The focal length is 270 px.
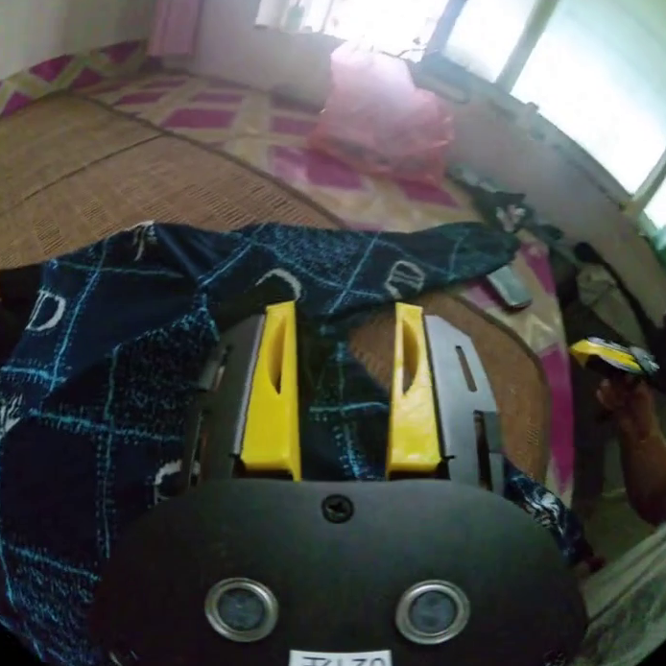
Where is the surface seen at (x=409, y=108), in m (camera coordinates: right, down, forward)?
(0.185, -0.551, 0.509)

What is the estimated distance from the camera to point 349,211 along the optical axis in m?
0.41

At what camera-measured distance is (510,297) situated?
40.0cm

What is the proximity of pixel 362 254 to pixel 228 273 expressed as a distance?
17.0 cm

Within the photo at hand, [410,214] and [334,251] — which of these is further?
[410,214]

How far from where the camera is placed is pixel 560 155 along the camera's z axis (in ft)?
2.15

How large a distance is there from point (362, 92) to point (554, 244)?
0.80m

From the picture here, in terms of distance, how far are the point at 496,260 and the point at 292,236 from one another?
1.277ft

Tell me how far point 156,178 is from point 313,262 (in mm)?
304

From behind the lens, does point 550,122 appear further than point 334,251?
Yes

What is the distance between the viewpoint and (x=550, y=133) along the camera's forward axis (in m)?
0.63

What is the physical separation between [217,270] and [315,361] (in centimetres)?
13.6

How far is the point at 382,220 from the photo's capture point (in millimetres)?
425

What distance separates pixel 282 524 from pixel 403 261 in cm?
35.6

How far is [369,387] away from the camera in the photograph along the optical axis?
0.24 metres

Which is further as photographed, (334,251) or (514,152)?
(514,152)

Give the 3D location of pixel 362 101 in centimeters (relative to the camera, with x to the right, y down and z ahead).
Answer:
(6.5, -56.2, 50.8)

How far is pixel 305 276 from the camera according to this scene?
291 millimetres

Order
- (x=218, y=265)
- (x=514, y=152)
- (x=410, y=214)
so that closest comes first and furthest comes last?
(x=218, y=265) → (x=410, y=214) → (x=514, y=152)

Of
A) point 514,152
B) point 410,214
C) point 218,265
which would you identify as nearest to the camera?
point 218,265

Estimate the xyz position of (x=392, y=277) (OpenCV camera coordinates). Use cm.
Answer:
(7.4, -6.9, 33.1)

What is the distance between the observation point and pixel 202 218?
0.31m

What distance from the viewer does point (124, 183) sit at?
30.7 centimetres
